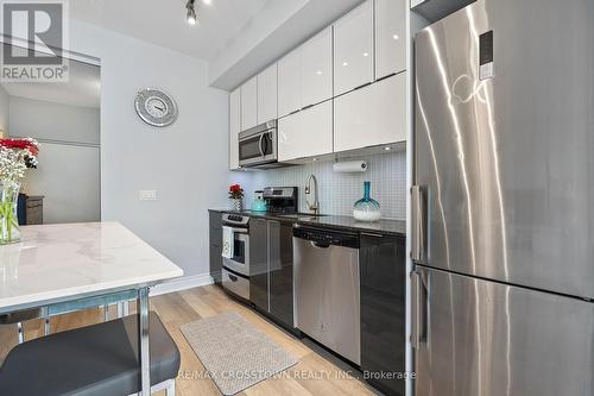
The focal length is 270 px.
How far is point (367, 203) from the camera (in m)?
2.014
